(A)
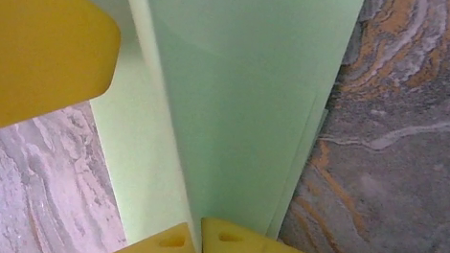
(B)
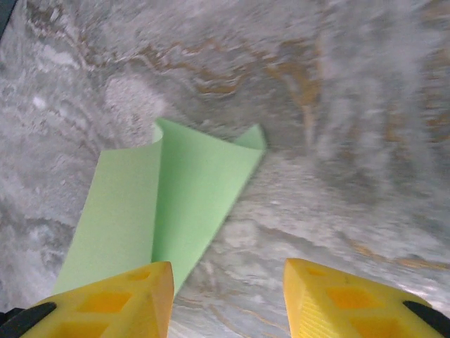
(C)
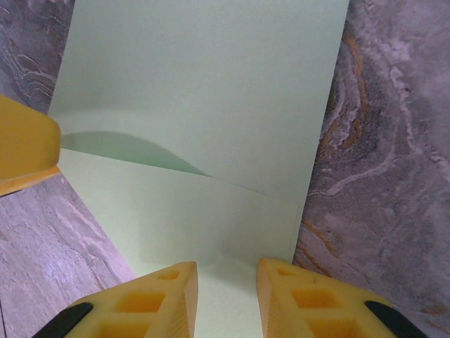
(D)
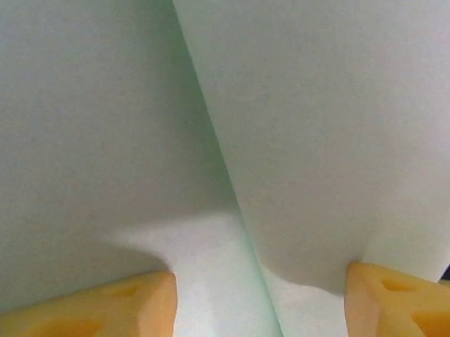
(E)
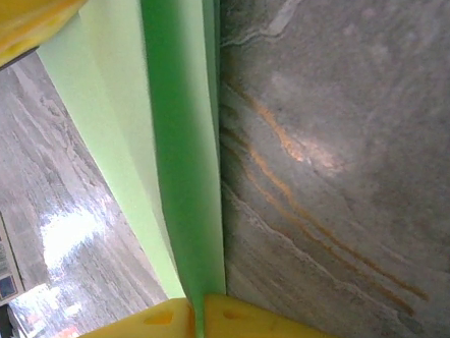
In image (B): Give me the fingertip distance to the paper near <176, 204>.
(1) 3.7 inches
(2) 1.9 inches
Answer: 1
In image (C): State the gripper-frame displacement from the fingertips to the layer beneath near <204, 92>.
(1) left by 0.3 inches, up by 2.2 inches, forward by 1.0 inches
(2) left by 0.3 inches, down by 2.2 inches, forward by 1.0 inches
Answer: 1
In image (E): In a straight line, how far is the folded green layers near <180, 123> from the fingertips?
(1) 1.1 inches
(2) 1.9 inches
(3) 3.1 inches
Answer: 2
